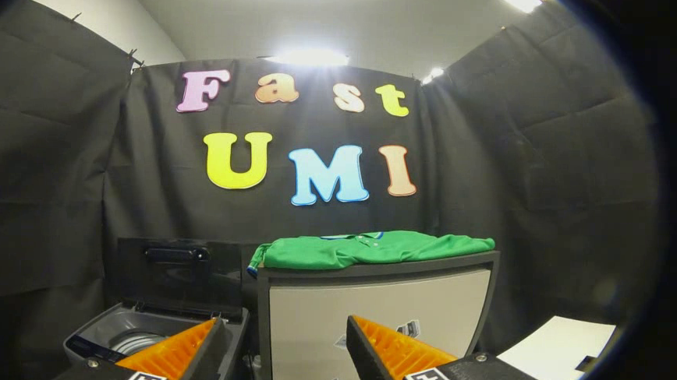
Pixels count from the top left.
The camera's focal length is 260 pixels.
1. What's the distance to the surface at <228, 275> from the camera position?
1.7 feet
2. What's the depth of the surface at <323, 62> in this frame?
4.6 feet
3. So how far away from us is the surface at <371, 255> in this picture?
1.1 feet
4. Quick one: depth of the surface at <347, 68>?
4.7 feet
5. How far into the scene is the surface at <229, 45>, counting from the camera?
6.6 feet
